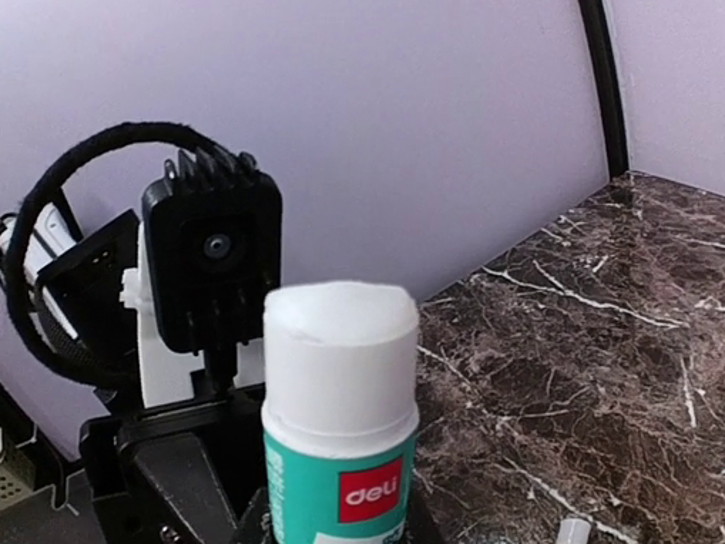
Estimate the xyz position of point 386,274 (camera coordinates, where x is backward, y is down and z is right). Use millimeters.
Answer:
(-662, 3, 33)

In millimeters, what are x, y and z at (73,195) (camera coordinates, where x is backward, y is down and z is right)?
(-454, -81, -308)

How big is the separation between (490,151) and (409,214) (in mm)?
158

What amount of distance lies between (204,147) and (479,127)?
1.918 ft

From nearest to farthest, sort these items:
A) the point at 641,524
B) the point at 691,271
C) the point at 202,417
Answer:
the point at 202,417 → the point at 641,524 → the point at 691,271

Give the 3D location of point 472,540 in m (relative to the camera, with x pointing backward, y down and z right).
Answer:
(-0.345, 0.214, 0.090)

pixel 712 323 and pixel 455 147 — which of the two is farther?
pixel 455 147

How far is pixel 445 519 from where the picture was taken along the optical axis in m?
0.369

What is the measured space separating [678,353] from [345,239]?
0.413 meters

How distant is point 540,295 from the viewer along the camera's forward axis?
56.7 centimetres

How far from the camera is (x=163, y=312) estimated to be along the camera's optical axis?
0.122 meters

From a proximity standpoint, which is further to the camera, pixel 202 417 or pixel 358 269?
pixel 358 269

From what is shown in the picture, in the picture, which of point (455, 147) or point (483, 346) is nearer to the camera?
point (483, 346)

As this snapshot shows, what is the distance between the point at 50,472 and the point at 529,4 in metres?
0.939

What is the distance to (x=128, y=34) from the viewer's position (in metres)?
0.424

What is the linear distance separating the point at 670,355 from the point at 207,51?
0.572m

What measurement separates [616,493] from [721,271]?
322 mm

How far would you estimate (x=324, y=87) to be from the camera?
1.761ft

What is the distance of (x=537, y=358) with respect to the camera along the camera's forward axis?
488 mm

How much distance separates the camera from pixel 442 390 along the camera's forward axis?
1.628 ft

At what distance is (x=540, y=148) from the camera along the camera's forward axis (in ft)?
2.339

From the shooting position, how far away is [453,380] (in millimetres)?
503

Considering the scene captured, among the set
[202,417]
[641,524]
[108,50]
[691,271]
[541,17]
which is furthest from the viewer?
[541,17]
